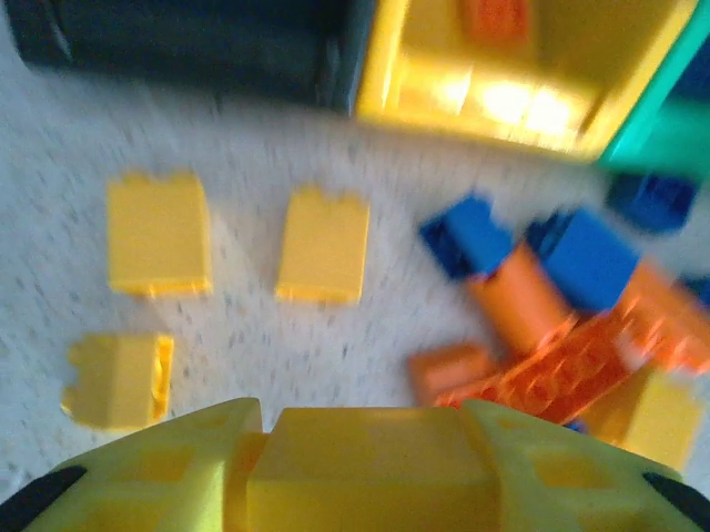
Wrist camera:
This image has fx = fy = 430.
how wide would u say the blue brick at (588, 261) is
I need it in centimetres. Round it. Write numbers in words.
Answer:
Five centimetres.
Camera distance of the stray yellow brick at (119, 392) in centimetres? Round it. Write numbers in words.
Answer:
Fourteen centimetres.
